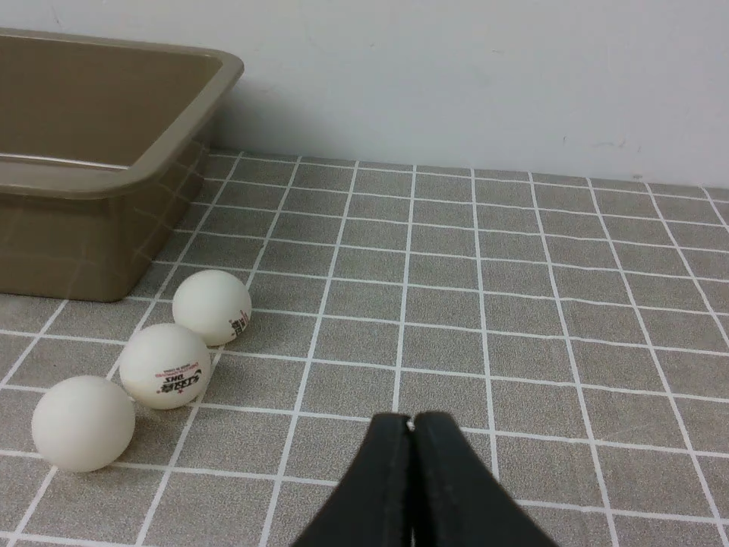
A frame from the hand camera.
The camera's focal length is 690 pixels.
<question>how far past the point at (x=178, y=348) is the point at (x=444, y=210), depth-wise
Round it.</question>
<answer>20 centimeters</answer>
<question>More than 20 centimeters between the camera and the point at (x=652, y=458)? Yes or no?</question>
<answer>yes</answer>
<question>From where the camera stands, is the point at (x=683, y=265) or the point at (x=688, y=503) closer?</question>
<answer>the point at (x=688, y=503)</answer>
<question>What's the distance to the point at (x=544, y=385) from the camera position? Round it.</question>
<answer>37 centimeters</answer>
<question>Camera distance of the point at (x=591, y=472)? Round it.</question>
<answer>32 centimeters</answer>
<question>What's the straight distance from the point at (x=444, y=210) over to the point at (x=652, y=458)? Round it.</question>
<answer>25 centimeters</answer>
